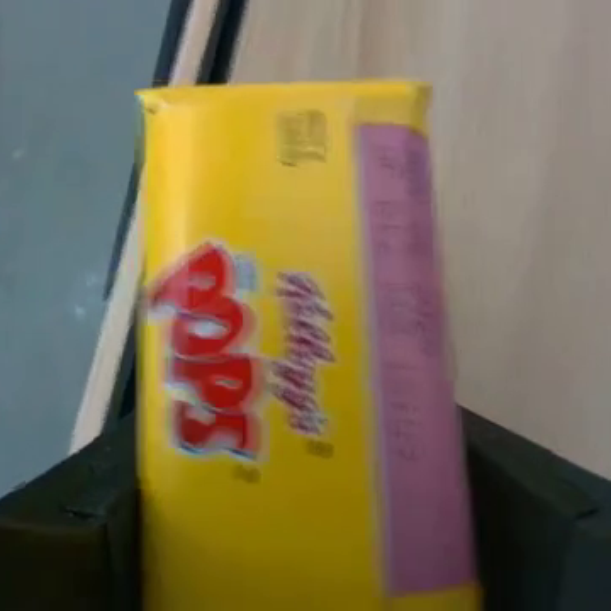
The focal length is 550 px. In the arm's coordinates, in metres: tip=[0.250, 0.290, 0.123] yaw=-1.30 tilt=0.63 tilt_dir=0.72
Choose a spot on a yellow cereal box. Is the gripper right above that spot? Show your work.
Yellow cereal box: at (275, 340)
Going straight down, the gripper lands at: (298, 406)
Error right in the image ≈ 0.007 m (measured in the arm's xy plane; from this camera angle, the point appears left of the landing spot)
Error up in the image ≈ 0.007 m
Image right, in the arm's axes = (cos(yaw), sin(yaw)) = (cos(-1.30), sin(-1.30)) = (0.267, -0.964)
Image up, in the arm's axes = (-sin(yaw), cos(yaw)) = (0.964, 0.267)
Move = error right × image right + error up × image up = 0.007 × (0.267, -0.964) + 0.007 × (0.964, 0.267) = (0.009, -0.005) m
New position = tip + move = (0.250, 0.290) + (0.009, -0.005) = (0.259, 0.285) m
Length of the move = √(0.009² + (-0.005)²) = 0.010 m
Lined up (within 0.02 m)? 0.010 < 0.02, so yes
